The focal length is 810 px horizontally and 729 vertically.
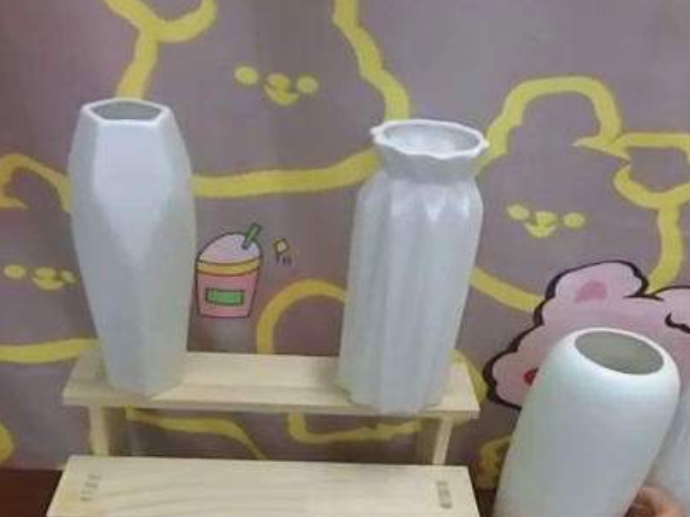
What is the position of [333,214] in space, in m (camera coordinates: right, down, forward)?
(-0.009, -0.036, 0.629)

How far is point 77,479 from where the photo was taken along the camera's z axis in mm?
561

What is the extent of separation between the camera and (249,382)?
58.4 centimetres

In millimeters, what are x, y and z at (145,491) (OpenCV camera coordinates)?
(-140, 179, 552)

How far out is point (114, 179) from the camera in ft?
1.55

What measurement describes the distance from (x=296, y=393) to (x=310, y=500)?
0.09 m

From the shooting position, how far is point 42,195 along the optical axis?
0.60 meters

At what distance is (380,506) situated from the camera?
0.55m

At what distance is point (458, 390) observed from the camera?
59.4 centimetres

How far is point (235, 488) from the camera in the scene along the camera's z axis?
55.6 centimetres

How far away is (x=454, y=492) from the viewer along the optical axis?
22.51 inches

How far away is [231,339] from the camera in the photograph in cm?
63.7

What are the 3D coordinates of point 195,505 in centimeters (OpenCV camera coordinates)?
(-10.3, 18.7, 53.8)
